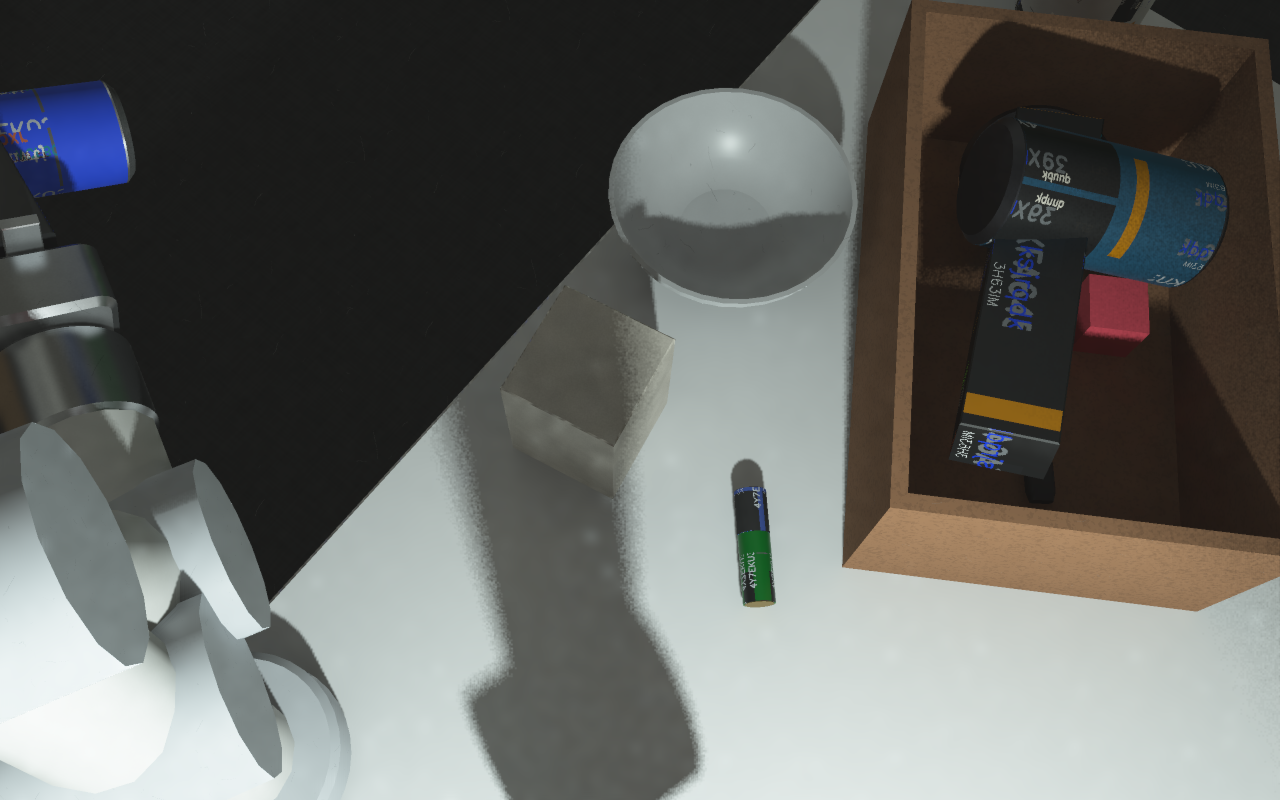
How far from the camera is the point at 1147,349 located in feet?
2.34

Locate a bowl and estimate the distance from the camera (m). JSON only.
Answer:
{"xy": [732, 197], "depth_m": 0.743}

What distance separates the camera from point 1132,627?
0.65 m

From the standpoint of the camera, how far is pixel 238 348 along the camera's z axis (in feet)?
4.78

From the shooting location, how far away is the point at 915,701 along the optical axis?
635mm

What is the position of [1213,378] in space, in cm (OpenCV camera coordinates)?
(32.0, -1.2, 65.4)

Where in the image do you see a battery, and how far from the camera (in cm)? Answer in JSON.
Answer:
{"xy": [754, 547], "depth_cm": 64.6}

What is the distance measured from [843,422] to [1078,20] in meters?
0.26

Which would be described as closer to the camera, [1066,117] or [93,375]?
[93,375]

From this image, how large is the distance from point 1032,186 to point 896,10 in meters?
0.28

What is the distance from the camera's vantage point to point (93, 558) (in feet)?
1.16

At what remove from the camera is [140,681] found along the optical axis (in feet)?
1.32

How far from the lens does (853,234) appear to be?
29.15 inches

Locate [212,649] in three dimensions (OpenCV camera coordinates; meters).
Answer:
(-0.163, 0.095, 0.447)

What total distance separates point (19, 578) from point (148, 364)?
1217 millimetres

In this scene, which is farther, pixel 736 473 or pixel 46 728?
pixel 736 473

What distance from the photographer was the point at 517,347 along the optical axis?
0.71 metres

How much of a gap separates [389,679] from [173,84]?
4.043 ft

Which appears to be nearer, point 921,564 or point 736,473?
point 921,564
